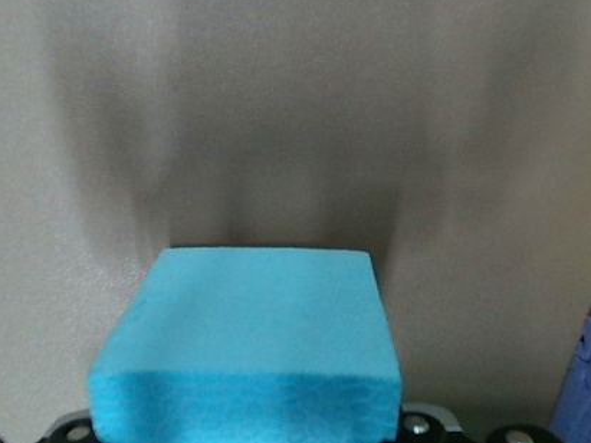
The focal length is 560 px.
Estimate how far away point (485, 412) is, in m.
0.200
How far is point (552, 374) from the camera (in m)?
0.197
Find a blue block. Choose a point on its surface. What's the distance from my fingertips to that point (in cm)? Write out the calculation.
Where the fingertips would meet: at (262, 370), depth ~ 16.4 cm
Blue block: at (246, 381), depth ~ 10.0 cm
Forward = object depth - fingertip depth = 10.0 - 16.4 = -6.4 cm
Right of the fingertips ~ 0.1 cm
Down from the fingertips ~ -2.1 cm
Distance = sqrt(forward**2 + right**2 + down**2) = sqrt((-6.4)**2 + 0.1**2 + (-2.1)**2) = 6.7 cm
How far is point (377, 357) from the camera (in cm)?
10.6
